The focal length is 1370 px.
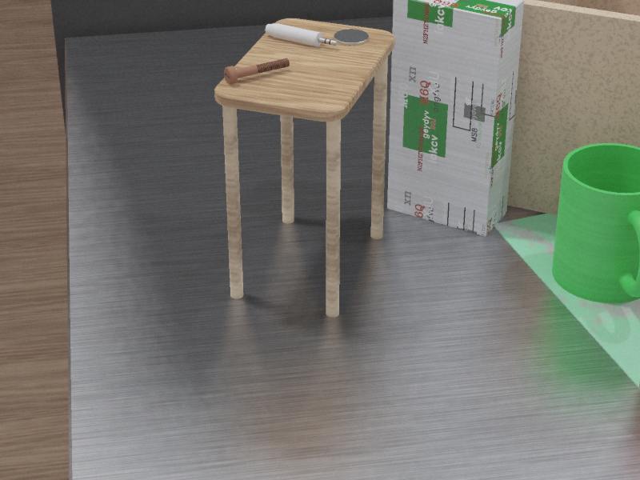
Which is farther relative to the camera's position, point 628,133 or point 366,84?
point 628,133

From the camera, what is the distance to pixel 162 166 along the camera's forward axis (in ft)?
3.757

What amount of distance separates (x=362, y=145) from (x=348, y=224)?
5.17 inches

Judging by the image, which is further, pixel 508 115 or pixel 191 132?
pixel 191 132

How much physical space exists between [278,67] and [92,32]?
1.718 feet

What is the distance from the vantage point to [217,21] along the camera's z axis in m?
1.400

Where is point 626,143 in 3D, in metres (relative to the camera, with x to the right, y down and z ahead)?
(0.228, -0.072, 1.022)

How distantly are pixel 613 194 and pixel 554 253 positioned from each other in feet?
0.286

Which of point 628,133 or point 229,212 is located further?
point 628,133

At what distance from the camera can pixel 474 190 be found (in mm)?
1035

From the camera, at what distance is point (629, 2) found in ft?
4.032

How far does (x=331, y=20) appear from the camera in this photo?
1.420 metres

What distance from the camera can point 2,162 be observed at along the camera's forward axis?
10.012 ft

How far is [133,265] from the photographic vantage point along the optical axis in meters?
1.017

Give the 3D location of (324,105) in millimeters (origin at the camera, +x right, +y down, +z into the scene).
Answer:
(3, -86, 874)

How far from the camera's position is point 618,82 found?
1.000m

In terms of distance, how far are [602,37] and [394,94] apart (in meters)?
0.158
